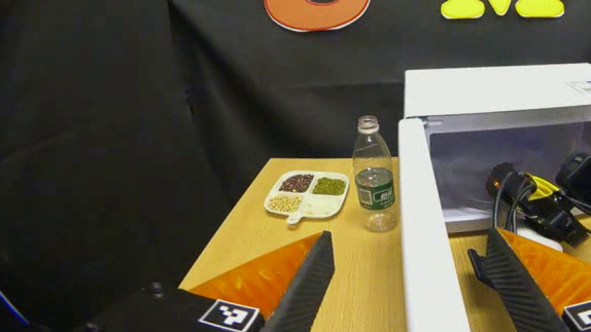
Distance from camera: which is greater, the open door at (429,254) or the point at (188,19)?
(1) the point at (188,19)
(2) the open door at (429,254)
1
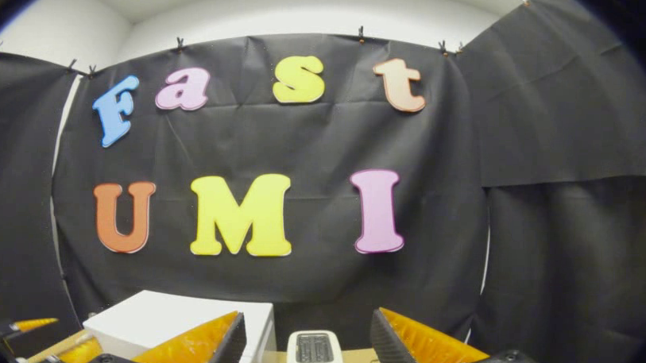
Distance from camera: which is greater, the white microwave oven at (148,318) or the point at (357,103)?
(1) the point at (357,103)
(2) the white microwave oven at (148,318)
1
